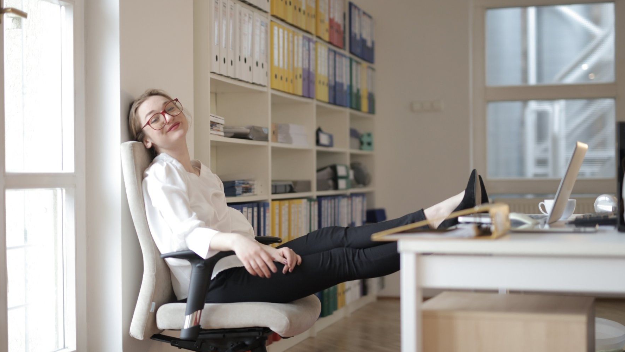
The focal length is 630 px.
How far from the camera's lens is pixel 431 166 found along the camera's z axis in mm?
4999

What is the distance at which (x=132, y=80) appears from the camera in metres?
2.26

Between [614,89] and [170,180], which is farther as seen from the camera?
[614,89]

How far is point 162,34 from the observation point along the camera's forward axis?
2436 millimetres

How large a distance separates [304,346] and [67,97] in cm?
199

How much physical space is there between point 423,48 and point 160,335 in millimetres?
3578

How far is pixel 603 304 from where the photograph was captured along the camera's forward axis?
463 cm

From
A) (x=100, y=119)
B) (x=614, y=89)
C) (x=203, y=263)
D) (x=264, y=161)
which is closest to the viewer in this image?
(x=203, y=263)

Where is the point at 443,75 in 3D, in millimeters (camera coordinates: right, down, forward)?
(1035, -792, 4961)

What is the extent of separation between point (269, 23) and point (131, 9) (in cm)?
117

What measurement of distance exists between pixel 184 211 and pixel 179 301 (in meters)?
0.31

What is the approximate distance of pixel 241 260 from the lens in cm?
192

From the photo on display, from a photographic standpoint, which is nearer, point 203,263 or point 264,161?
point 203,263

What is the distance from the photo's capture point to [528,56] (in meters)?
5.01

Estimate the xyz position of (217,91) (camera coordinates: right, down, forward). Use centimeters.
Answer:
(-49, -44, 328)

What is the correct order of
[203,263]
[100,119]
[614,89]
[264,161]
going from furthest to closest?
1. [614,89]
2. [264,161]
3. [100,119]
4. [203,263]

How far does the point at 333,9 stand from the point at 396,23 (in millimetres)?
989

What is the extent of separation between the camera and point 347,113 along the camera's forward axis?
4.50 meters

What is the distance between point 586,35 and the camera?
493 cm

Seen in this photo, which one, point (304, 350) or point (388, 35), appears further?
point (388, 35)

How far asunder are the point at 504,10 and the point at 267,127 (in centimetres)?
271

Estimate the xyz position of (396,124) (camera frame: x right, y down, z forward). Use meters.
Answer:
(0.67, -0.42, 5.06)

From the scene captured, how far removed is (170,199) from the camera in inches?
80.2
